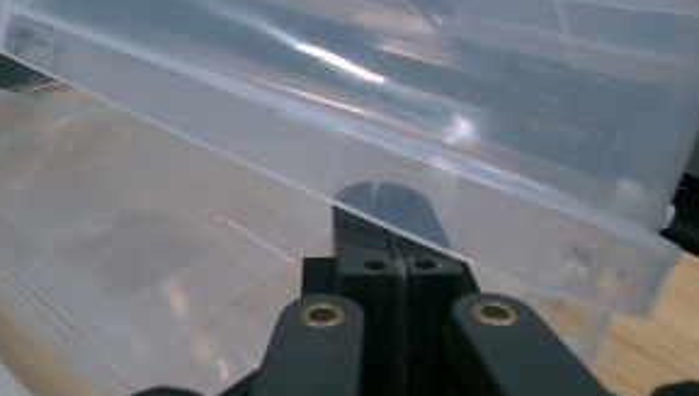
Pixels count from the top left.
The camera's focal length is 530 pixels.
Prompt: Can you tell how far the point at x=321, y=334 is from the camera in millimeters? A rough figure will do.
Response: 67 mm.

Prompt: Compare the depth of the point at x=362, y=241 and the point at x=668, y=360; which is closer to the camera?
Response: The point at x=362, y=241.

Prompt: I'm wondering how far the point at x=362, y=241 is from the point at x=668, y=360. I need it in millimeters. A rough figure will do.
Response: 320 mm.

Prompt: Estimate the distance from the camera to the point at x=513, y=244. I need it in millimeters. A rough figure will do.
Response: 89 mm.

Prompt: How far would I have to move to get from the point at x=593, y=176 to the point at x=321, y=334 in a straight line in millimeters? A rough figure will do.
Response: 59 mm.

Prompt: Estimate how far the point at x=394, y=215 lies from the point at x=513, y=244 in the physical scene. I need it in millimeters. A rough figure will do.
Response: 22 mm.

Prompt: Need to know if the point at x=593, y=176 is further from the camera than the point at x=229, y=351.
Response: Nope.

